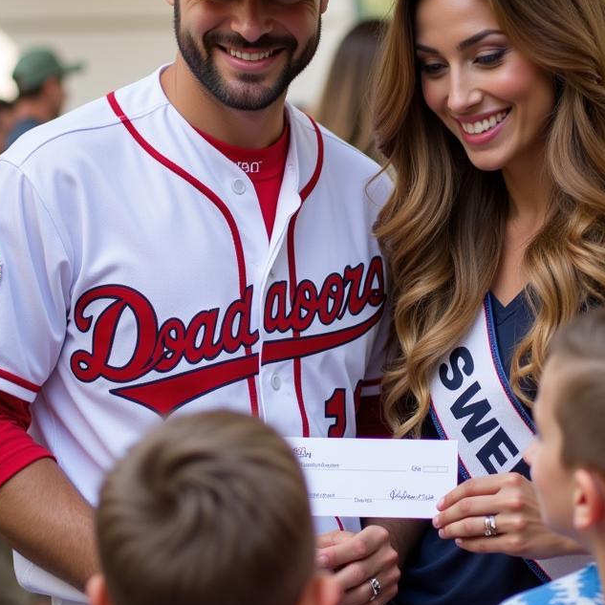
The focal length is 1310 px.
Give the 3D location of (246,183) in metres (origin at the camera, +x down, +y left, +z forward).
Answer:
(-0.19, 0.09, 2.13)

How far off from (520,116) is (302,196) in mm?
388

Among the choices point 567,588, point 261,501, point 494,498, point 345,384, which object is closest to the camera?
point 261,501

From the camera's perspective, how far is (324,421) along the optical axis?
2.15 metres

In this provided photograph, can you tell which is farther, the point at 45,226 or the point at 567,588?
the point at 45,226

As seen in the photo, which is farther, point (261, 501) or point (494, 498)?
point (494, 498)

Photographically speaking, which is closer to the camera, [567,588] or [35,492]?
[567,588]

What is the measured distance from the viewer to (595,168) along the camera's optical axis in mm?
2110

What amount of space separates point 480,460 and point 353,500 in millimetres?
270

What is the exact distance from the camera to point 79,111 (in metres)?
2.13

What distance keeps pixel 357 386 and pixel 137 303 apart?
47 centimetres

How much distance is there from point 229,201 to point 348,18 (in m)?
9.75

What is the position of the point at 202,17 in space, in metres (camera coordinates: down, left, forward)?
(-0.45, 0.16, 2.08)

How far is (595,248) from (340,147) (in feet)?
1.88

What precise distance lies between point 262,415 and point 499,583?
1.47ft

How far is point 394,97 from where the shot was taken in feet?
7.66

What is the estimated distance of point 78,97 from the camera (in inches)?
457

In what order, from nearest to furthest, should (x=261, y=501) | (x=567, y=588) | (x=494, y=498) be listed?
(x=261, y=501) < (x=567, y=588) < (x=494, y=498)

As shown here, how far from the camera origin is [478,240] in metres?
2.25

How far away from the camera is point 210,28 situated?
208 cm

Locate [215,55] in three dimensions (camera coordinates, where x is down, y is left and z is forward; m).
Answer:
(-0.39, 0.14, 2.07)

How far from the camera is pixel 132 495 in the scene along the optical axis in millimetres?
1304

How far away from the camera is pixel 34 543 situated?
1.94m
